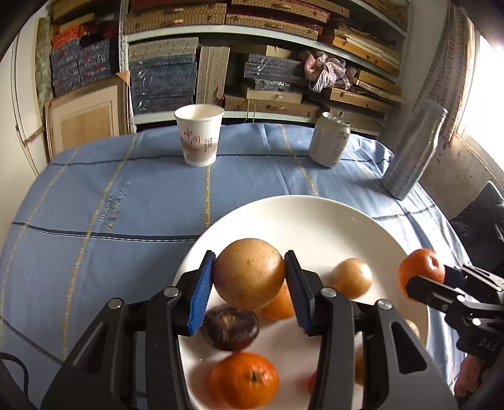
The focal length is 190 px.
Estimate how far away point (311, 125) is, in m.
1.209
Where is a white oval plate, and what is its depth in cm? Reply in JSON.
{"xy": [324, 231], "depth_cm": 21.1}
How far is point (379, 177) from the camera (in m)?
0.349
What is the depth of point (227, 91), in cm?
105.4
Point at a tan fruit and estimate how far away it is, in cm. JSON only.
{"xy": [249, 269], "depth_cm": 10.1}
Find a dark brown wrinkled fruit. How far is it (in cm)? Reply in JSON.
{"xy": [228, 328], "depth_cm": 11.3}
